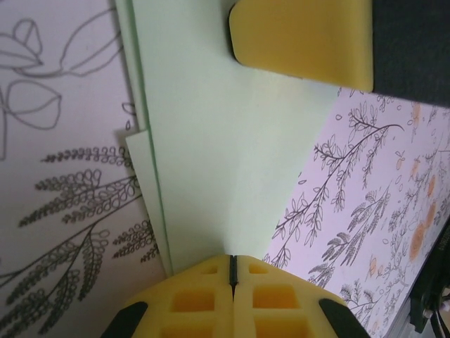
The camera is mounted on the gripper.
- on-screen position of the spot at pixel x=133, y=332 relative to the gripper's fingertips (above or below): Below.
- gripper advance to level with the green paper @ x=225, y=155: 1.1 cm.
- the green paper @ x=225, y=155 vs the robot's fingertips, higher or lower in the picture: Higher.
